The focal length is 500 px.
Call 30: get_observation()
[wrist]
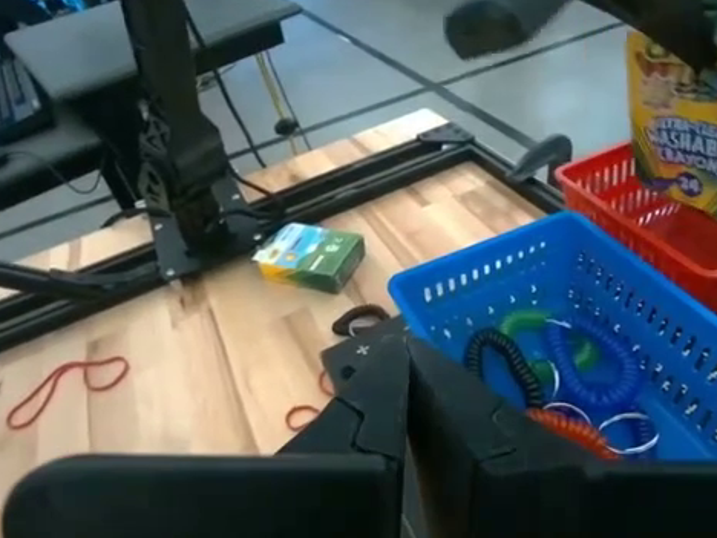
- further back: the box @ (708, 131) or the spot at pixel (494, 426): The box @ (708, 131).
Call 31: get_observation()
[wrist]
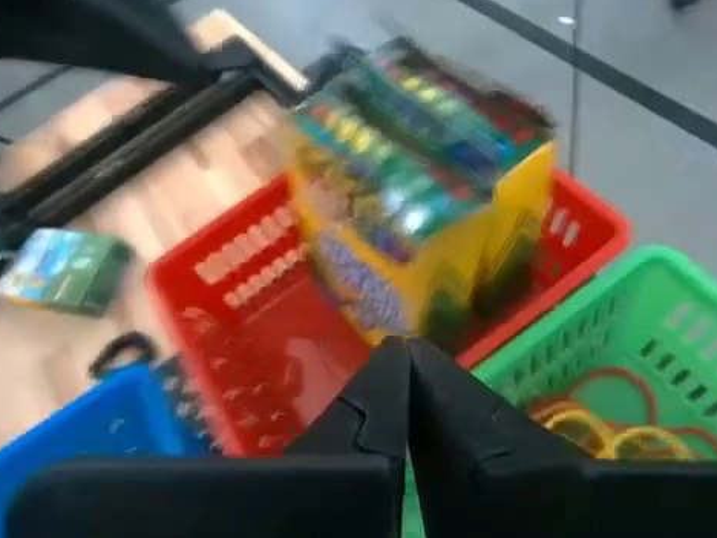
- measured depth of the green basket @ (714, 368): 6 inches.
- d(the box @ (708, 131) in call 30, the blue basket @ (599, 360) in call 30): 5 inches.
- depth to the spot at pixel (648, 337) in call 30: 9 inches.
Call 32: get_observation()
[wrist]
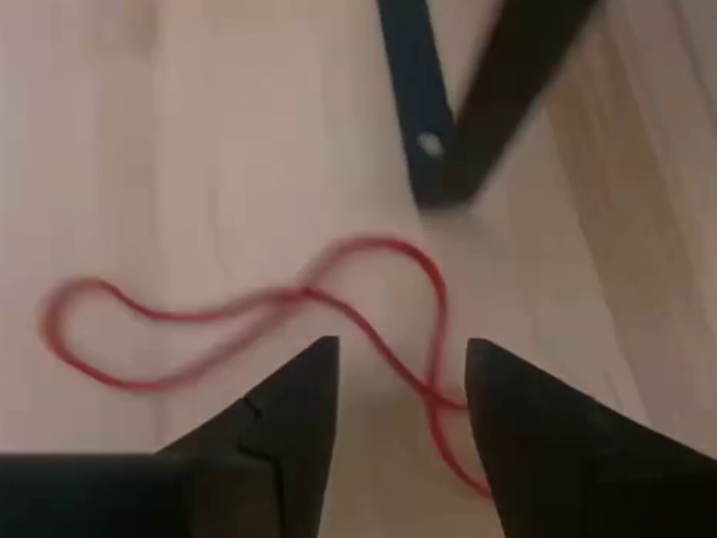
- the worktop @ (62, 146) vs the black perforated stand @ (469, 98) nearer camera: The black perforated stand.
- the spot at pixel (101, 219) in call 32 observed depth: 5 inches.
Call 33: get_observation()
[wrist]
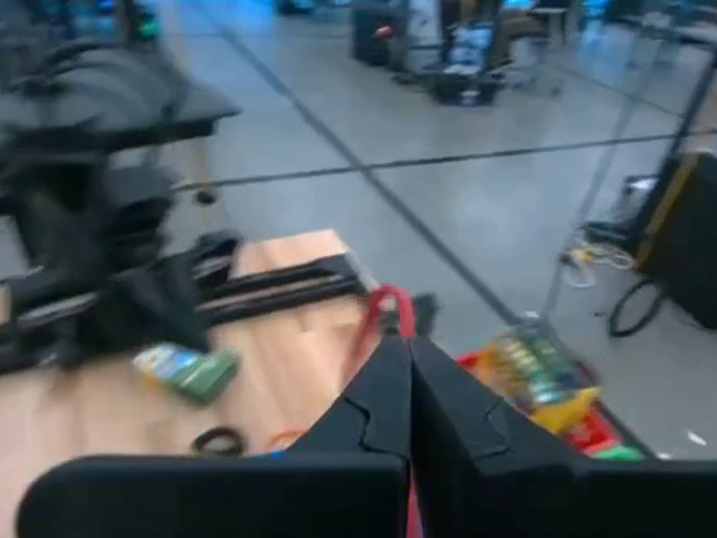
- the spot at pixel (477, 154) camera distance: 140 inches.
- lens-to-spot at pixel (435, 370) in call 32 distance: 5 inches.
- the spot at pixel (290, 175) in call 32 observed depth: 5 inches.
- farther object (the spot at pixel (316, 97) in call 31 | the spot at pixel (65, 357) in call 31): The spot at pixel (65, 357) in call 31.
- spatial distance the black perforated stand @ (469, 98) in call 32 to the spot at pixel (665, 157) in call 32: 3 inches.
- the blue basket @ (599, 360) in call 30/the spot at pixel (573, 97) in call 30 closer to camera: The blue basket @ (599, 360) in call 30.
